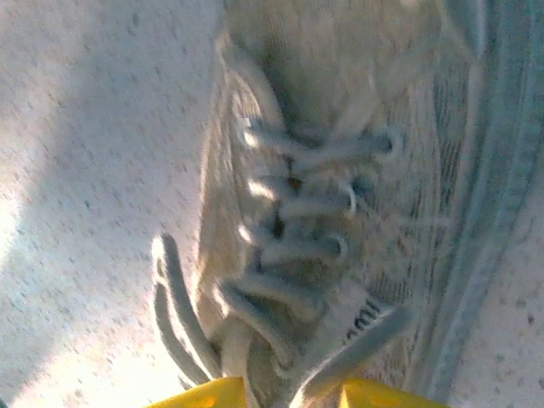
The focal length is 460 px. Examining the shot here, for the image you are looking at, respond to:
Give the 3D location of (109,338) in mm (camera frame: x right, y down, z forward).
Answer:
(-96, 79, 266)

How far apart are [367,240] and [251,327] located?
37 mm

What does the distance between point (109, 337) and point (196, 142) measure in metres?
0.133

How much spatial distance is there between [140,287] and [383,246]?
16.8 cm

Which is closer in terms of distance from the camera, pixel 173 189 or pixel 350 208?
pixel 350 208

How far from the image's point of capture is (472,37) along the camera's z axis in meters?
0.105

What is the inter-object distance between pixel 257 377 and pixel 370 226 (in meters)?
0.047

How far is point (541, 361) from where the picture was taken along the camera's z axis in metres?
0.138

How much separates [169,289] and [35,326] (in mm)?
245

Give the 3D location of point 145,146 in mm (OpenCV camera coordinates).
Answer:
(-64, -29, 236)

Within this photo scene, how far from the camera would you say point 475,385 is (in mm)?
150

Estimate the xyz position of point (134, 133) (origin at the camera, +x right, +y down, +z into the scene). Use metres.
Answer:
(-0.071, -0.036, 0.240)

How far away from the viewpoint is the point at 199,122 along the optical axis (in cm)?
21.4

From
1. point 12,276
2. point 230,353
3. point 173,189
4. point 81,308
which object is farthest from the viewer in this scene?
point 12,276

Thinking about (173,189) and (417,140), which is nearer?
(417,140)

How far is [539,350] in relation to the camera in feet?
0.454

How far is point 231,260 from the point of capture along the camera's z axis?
0.140 m

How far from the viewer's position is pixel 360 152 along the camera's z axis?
0.384 ft

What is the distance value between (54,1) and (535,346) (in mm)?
295

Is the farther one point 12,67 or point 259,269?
point 12,67

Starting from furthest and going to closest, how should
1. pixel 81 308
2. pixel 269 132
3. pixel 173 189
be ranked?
pixel 81 308
pixel 173 189
pixel 269 132

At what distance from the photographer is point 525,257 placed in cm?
14.0

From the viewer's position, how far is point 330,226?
0.120m
